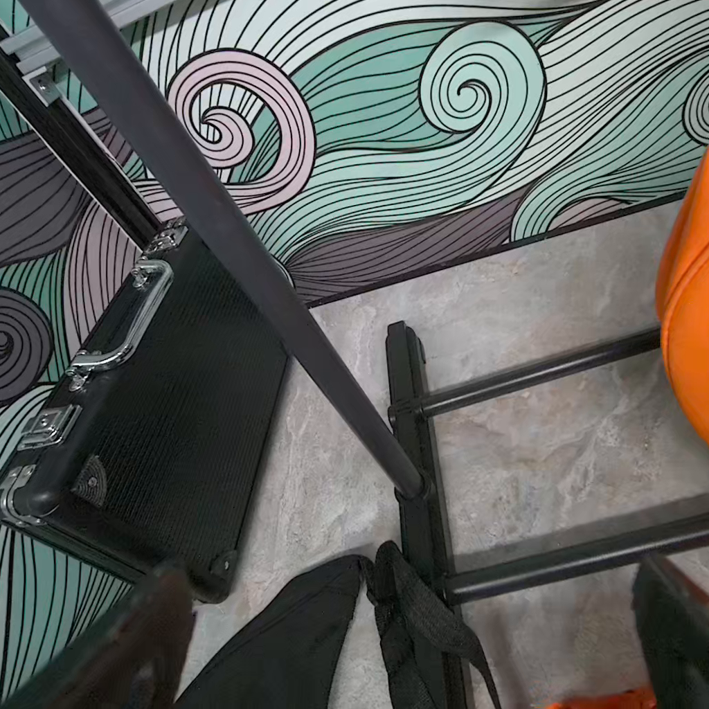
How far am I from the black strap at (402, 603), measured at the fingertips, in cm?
29.9 cm
